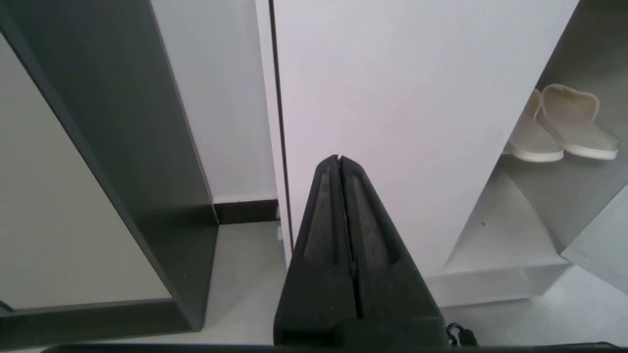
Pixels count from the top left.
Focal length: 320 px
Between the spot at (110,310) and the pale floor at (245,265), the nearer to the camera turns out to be the spot at (110,310).
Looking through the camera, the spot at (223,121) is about 0.575 m away.
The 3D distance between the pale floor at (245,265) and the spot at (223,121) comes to 0.300 m.
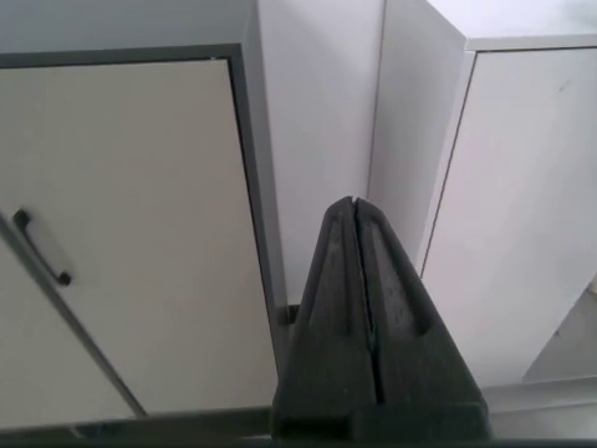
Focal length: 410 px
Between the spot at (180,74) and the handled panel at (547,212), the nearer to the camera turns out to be the spot at (180,74).
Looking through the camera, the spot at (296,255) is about 0.812 m away.
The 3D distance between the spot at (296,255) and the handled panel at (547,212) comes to 0.485 m.
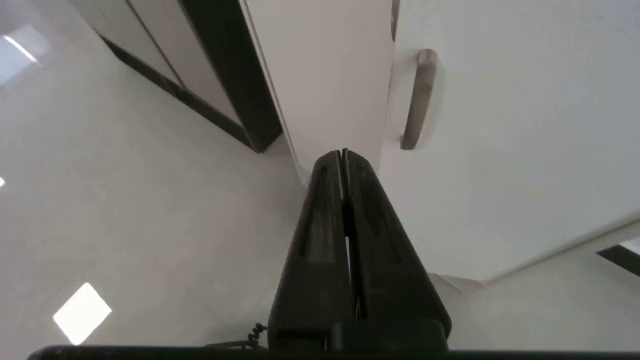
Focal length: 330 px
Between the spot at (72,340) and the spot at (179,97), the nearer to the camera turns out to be the spot at (72,340).
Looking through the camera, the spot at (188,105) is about 1.140 m away.
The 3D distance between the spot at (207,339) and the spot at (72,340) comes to 0.380 m.
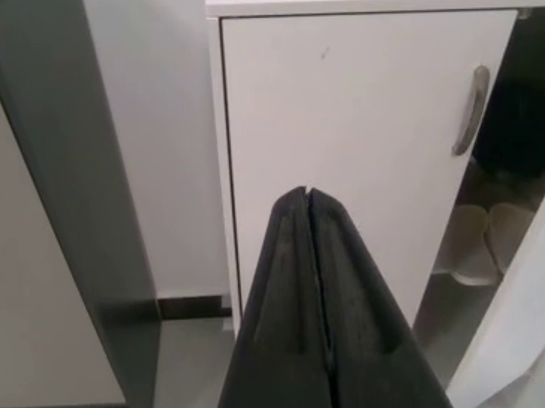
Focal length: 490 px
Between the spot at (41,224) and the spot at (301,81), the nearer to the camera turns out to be the spot at (301,81).
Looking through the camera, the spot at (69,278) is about 0.545 m away.
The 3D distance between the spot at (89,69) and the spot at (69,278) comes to 0.265 m.
